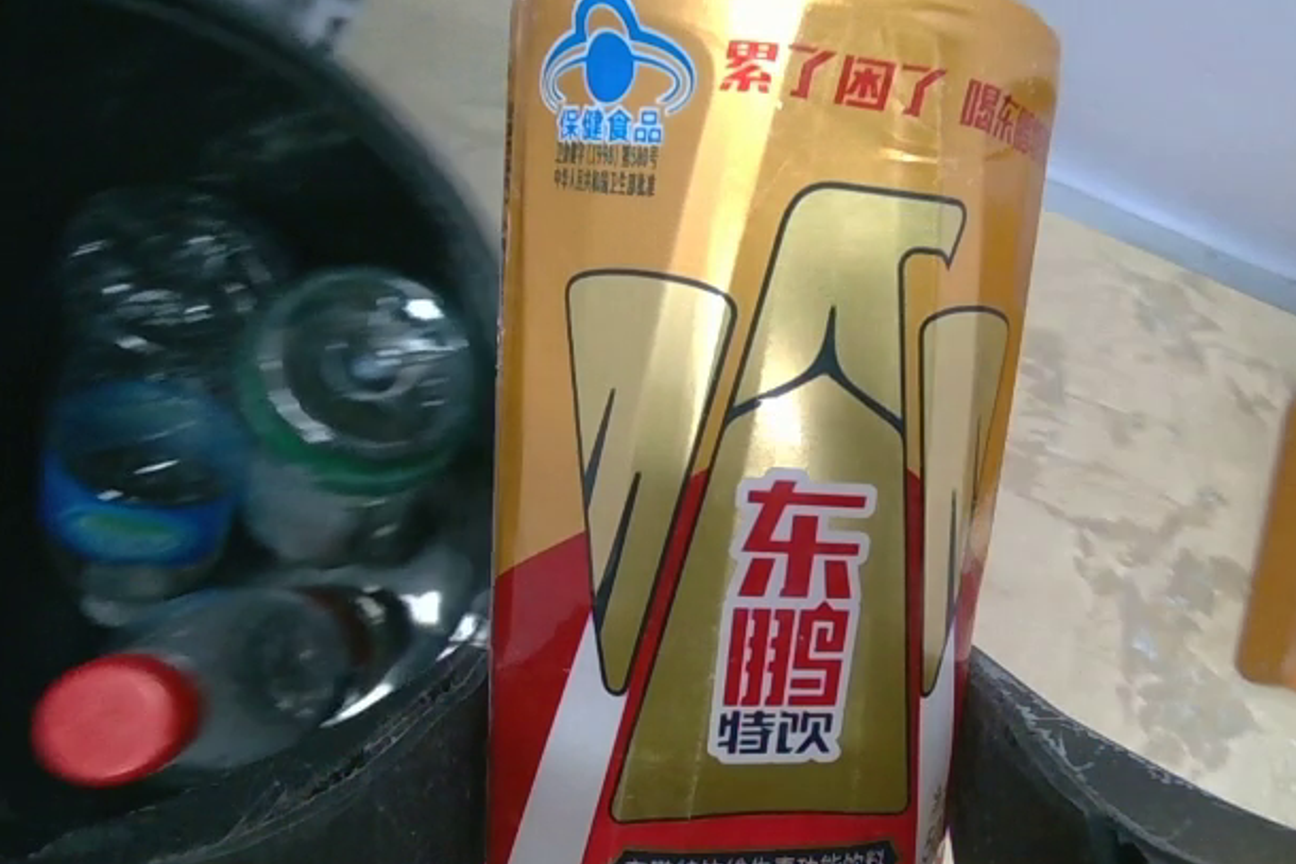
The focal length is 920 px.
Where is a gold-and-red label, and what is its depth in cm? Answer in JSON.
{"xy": [774, 151], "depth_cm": 8.5}
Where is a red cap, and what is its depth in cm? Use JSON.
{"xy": [117, 712], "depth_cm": 22.6}
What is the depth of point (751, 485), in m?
0.09
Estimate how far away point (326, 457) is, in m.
0.26
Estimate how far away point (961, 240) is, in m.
0.09
